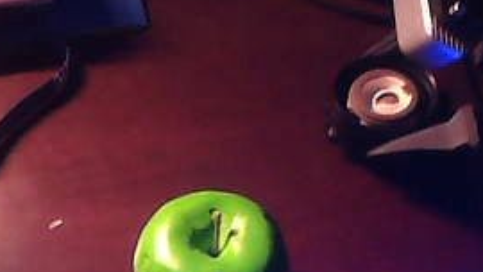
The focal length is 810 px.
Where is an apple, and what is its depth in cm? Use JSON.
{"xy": [210, 258], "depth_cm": 39.9}
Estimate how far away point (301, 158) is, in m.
0.52
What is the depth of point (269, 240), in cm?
40.5
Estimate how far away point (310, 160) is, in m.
0.51
